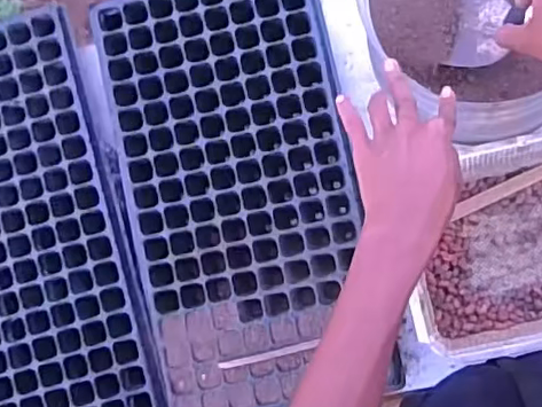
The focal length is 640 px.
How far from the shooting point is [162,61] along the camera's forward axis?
2.674 ft

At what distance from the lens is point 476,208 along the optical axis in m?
0.73

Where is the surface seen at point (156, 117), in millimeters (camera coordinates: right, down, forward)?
(-131, -101, 810)

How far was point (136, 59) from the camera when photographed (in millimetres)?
824

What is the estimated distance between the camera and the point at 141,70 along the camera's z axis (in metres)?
0.82

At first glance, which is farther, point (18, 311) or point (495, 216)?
point (18, 311)

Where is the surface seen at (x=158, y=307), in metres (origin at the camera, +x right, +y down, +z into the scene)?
(-0.127, 0.124, 0.776)

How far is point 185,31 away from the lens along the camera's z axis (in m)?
0.81

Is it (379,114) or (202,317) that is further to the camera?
(202,317)

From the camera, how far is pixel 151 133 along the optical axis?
2.657 feet

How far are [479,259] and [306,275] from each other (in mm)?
204

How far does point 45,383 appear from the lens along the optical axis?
31.76 inches

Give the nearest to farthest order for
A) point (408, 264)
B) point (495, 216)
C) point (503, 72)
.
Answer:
point (408, 264), point (503, 72), point (495, 216)

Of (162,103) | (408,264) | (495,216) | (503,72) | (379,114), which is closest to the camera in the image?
(408,264)

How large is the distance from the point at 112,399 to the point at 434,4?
57.0 centimetres

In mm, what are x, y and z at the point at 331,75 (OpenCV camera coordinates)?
(75, -152, 769)

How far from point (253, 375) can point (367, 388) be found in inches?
13.35

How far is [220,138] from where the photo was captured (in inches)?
31.09

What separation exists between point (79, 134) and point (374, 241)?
498 mm

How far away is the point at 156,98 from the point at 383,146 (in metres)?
0.39

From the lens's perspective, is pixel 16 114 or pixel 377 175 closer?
pixel 377 175

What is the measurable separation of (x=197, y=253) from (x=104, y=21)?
31.0cm

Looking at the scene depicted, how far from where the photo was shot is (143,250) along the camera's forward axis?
792mm
